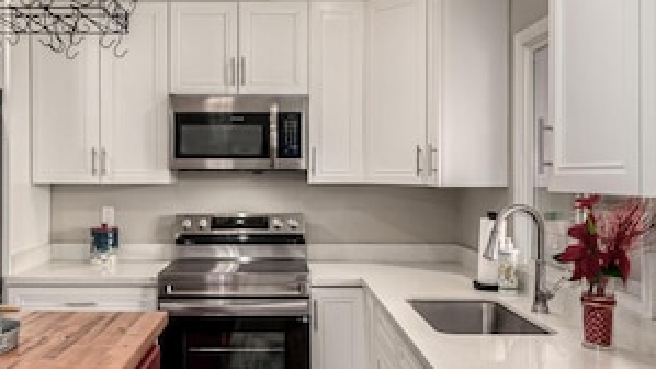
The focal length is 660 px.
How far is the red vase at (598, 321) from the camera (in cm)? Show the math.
Opposite edges: (598, 294), (596, 348)
Real span ~ 15.4 cm
Apparent span = sqrt((598 - 596)**2 + (348 - 294)**2) = 54 px
Distance from the camera = focal length * real span / apparent span = 660 * 15.4 / 54 = 188.2 cm
